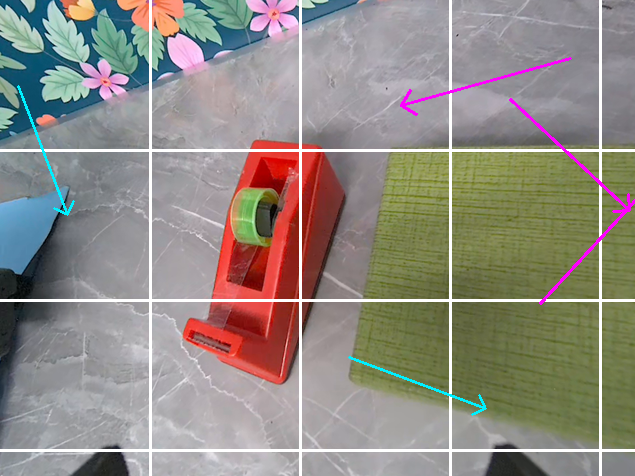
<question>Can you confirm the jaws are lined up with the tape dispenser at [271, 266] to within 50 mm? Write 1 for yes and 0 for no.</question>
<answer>1</answer>
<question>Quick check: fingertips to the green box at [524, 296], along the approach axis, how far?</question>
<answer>84 mm</answer>
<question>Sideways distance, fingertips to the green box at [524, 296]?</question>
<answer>103 mm right</answer>
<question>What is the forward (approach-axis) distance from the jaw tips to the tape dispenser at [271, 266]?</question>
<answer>155 mm</answer>
